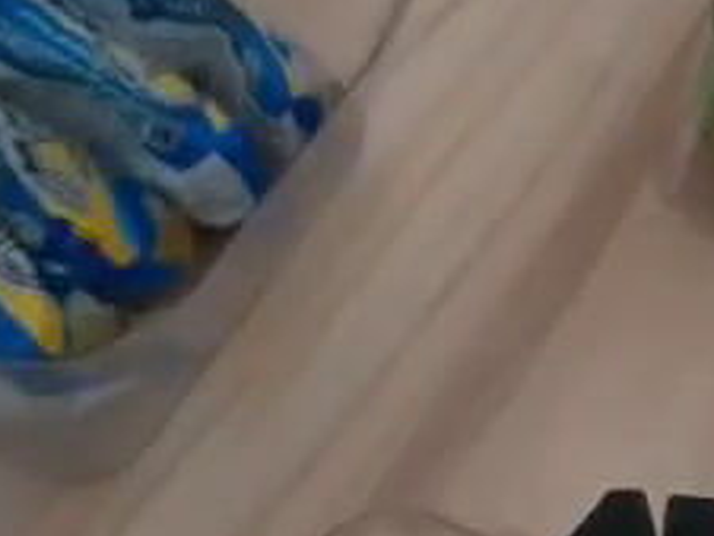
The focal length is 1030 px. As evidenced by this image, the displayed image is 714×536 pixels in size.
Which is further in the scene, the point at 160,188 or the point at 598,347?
the point at 598,347

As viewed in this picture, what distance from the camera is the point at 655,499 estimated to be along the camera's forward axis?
41.7 cm

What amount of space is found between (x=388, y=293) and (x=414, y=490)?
9.6 cm

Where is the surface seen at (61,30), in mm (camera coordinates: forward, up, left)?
(393, 81, 98)

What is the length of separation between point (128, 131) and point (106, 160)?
13 mm

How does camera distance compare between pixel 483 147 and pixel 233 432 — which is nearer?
pixel 233 432

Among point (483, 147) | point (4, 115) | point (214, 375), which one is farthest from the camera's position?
point (483, 147)

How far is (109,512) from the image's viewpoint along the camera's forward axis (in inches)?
15.48

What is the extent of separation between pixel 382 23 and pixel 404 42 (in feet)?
0.054

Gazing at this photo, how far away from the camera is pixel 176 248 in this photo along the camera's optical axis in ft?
1.365

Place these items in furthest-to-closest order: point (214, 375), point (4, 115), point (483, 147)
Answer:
point (483, 147)
point (214, 375)
point (4, 115)

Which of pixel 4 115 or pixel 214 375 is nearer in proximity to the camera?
pixel 4 115

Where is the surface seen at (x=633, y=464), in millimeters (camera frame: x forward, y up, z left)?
(427, -85, -118)

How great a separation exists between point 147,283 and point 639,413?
211 millimetres

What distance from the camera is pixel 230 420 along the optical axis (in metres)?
0.421

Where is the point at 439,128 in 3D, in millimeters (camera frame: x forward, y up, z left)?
(533, 70, -43)

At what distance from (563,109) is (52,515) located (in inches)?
12.73

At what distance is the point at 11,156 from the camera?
37.1 cm

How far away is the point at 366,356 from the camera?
44.5cm

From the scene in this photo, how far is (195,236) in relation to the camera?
1.499 feet

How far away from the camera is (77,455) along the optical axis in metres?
0.406

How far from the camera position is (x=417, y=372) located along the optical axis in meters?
0.442

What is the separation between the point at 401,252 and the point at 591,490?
0.463ft
